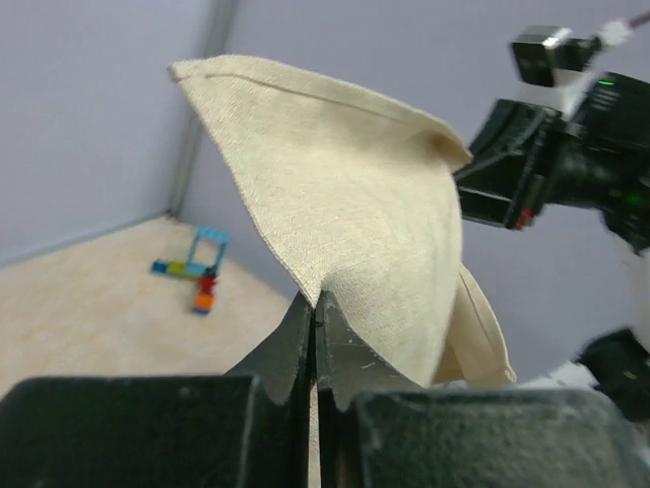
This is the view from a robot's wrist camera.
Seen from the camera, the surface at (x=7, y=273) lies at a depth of 72.9 cm.
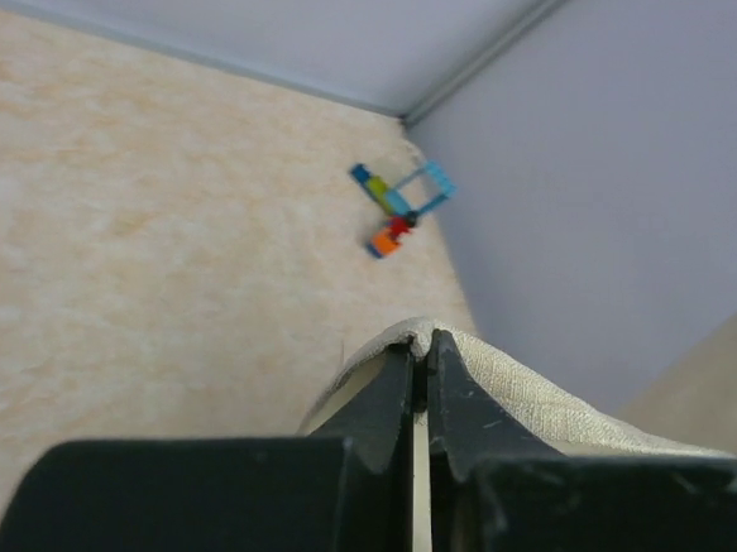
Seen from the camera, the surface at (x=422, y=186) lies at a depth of 97.0 cm.
